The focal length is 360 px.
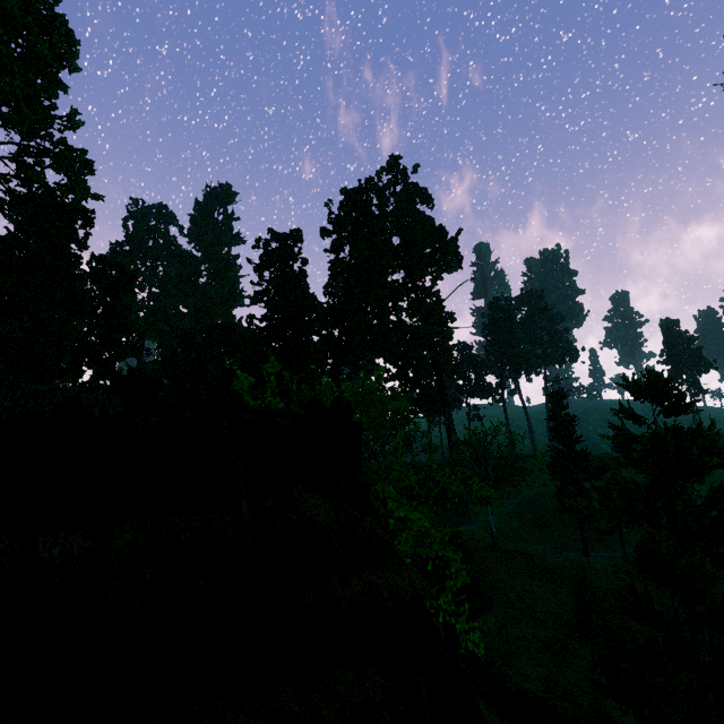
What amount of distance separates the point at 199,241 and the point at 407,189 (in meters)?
45.2

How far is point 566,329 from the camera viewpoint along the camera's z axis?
7506 centimetres

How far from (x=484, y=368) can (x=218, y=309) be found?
171 feet

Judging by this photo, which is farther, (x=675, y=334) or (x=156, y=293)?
(x=675, y=334)

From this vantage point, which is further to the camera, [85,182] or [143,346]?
[143,346]

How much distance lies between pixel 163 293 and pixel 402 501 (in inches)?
2857

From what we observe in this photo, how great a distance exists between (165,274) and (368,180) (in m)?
50.5

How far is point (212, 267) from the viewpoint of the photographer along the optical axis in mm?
72000

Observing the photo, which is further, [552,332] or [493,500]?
[552,332]

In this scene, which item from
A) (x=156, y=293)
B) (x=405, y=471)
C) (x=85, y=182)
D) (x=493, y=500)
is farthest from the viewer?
(x=156, y=293)

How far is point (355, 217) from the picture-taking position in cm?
4506

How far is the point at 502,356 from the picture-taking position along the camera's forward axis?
67812 millimetres

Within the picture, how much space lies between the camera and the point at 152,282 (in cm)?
6800

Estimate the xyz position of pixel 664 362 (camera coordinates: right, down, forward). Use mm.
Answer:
(60971, 114, 72938)

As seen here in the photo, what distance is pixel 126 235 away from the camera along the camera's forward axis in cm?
6588

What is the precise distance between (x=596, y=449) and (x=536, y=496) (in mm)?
40622

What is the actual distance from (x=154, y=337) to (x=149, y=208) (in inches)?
1089

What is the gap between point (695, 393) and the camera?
6788 cm

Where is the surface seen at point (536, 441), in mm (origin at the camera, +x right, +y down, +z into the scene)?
(38414, 17529, 79562)

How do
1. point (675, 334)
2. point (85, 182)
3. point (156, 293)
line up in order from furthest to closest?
point (675, 334)
point (156, 293)
point (85, 182)

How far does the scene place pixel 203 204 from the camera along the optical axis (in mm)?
77500

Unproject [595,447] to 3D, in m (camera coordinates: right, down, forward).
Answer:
(47.91, 17.52, 74.25)

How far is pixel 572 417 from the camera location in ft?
127
